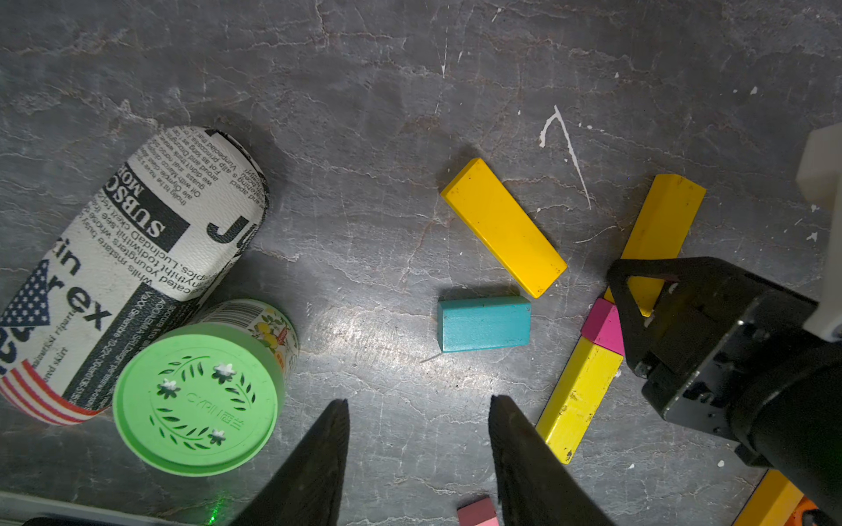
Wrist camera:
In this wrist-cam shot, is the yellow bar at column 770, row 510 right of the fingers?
Yes.
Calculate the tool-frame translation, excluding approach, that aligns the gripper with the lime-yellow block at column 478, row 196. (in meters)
0.035 meters right, 0.036 meters up.
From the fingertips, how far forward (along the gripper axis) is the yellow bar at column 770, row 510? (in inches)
About 3.2 inches.
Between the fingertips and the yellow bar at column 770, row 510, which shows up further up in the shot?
The fingertips.
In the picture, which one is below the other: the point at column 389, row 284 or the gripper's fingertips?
The gripper's fingertips.
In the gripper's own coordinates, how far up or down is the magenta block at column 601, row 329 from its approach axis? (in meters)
0.051 meters down.
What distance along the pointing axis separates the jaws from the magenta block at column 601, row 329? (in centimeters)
About 10.0 centimeters.
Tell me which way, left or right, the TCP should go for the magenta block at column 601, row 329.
Right.
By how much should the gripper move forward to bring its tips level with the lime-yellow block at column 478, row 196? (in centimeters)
About 11.1 centimeters.
